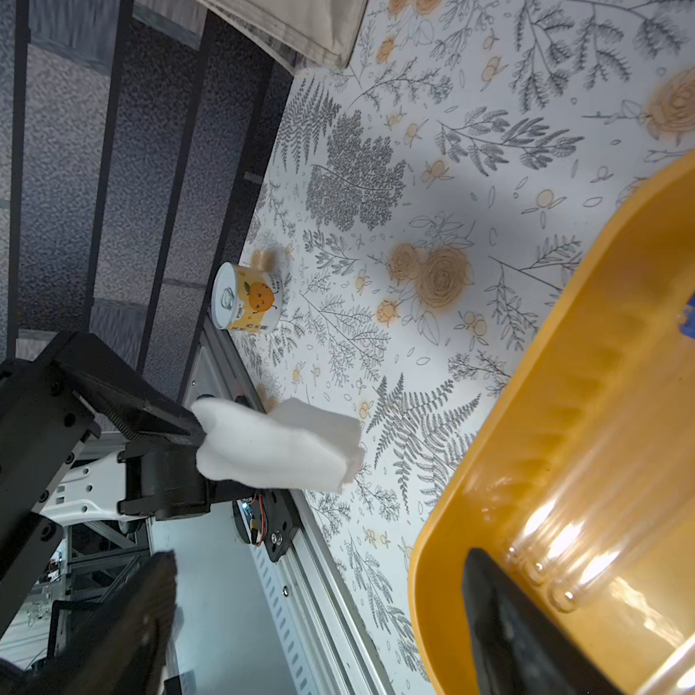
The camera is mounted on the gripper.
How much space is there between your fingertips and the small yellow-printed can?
0.372 m from the fingertips.
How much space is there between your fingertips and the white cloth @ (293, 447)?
0.062 m from the fingertips.
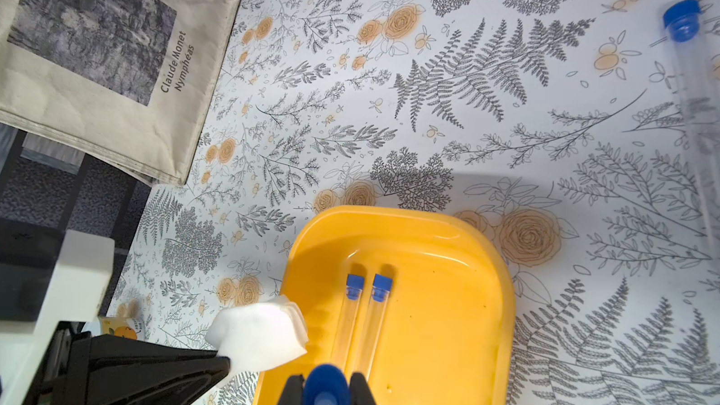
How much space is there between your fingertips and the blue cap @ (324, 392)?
0.009 m from the fingertips.
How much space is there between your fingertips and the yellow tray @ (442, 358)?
0.165 m from the fingertips.
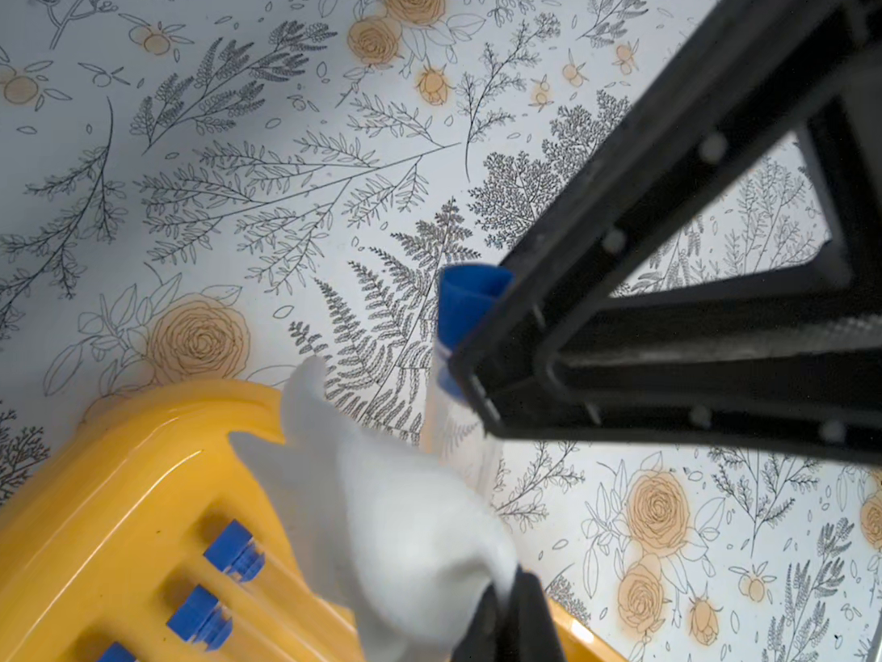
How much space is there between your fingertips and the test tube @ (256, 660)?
0.168 m from the fingertips.
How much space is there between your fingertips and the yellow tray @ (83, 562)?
0.187 m from the fingertips.
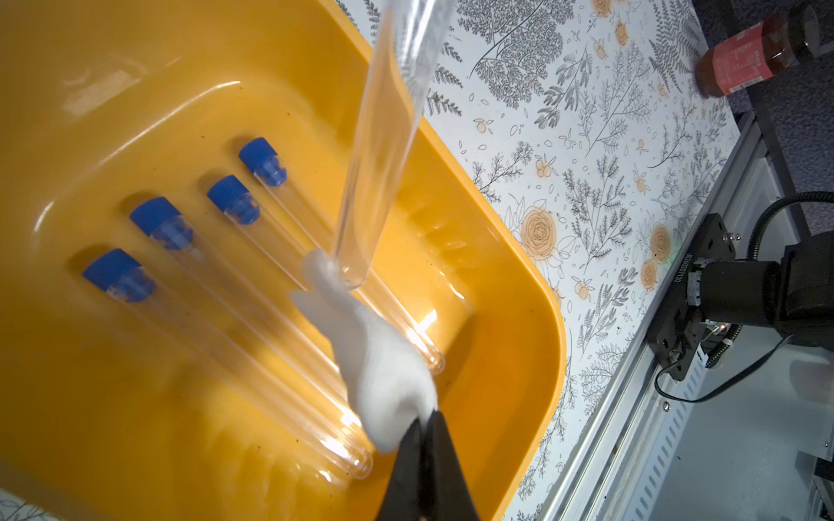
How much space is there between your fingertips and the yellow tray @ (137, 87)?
0.166 m from the fingertips.
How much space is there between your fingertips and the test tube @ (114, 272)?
0.135 m from the fingertips.
